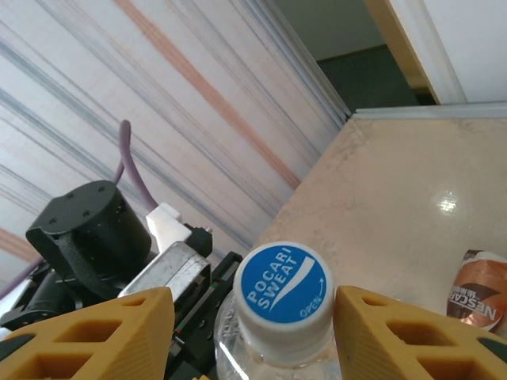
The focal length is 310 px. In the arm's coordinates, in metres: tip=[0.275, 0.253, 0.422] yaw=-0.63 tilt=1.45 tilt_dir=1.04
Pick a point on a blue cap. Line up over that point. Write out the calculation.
Blue cap: pixel (281, 290)
Going straight down, the gripper lands at: (253, 300)
Error right in the picture ≈ 0.009 m
Error up in the picture ≈ -0.001 m
Picture right, in the arm's axes = (cos(yaw), sin(yaw)) = (cos(-0.63), sin(-0.63)) = (0.808, -0.589)
Picture up, in the arm's axes = (-sin(yaw), cos(yaw)) = (0.589, 0.808)
Move = error right · picture right + error up · picture up = 0.009 · (0.808, -0.589) + (-0.001) · (0.589, 0.808) = (0.007, -0.006) m
New position = tip + move = (0.275, 0.253) + (0.007, -0.006) = (0.282, 0.247) m
Length of the move = √(0.007² + (-0.006)²) = 0.009 m
Already lined up (within 0.02 m)? 0.009 < 0.02, so yes
